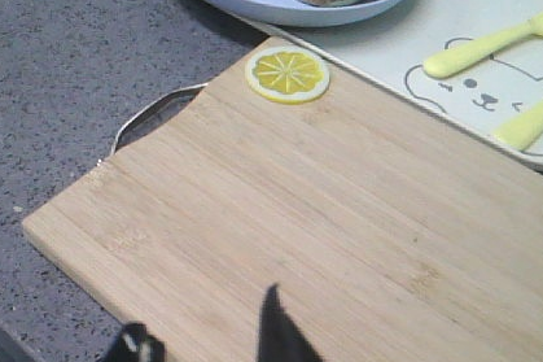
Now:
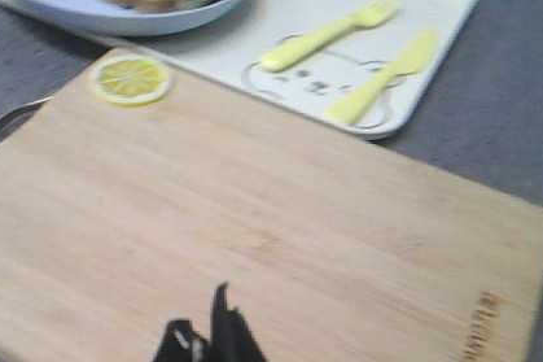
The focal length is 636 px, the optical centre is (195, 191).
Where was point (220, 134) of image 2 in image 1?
[380, 145]
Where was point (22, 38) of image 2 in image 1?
[179, 15]
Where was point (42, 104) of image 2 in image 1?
[198, 90]
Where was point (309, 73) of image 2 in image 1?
[476, 83]
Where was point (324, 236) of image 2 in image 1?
[488, 275]
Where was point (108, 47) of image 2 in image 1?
[264, 34]
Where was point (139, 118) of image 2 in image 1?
[296, 118]
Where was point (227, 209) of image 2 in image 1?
[384, 230]
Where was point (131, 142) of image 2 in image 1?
[287, 143]
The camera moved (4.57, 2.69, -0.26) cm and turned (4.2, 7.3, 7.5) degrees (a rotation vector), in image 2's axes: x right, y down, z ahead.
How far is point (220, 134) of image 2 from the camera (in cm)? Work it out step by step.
Match in image 1: (380, 145)
Lens distortion: small
Without the rotation = (380, 145) rotated by (-4.2, -7.3, -7.5) degrees = (290, 174)
Disparity in x = 290 - 220 = 70 px
Pixels from centre = 290 - 195 = 95 px
Depth = (focal length * move right - pixels from centre * move ahead) / disparity = (636 * 4.57 - 95 * (-0.26)) / 70 = (2906.52 - (-24.7)) / 70 = 2931.22 / 70 = 41.9 cm
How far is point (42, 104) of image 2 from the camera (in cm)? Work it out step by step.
Match in image 1: (198, 90)
Lens distortion: small
Without the rotation = (198, 90) rotated by (-4.2, -7.3, -7.5) degrees = (107, 142)
Disparity in x = 107 - 42 = 65 px
Pixels from centre = 107 - 195 = -88 px
Depth = (focal length * move right - pixels from centre * move ahead) / disparity = (636 * 4.57 - (-88) * (-0.26)) / 65 = (2906.52 - 22.88) / 65 = 2883.64 / 65 = 44.4 cm
